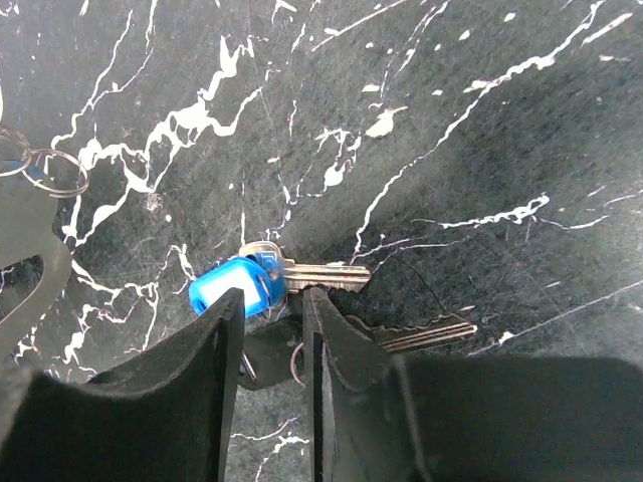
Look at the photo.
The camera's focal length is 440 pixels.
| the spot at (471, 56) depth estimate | 11cm. |
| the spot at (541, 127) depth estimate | 11cm. |
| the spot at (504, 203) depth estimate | 12cm. |
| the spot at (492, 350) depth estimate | 13cm. |
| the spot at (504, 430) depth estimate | 3cm. |
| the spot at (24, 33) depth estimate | 21cm. |
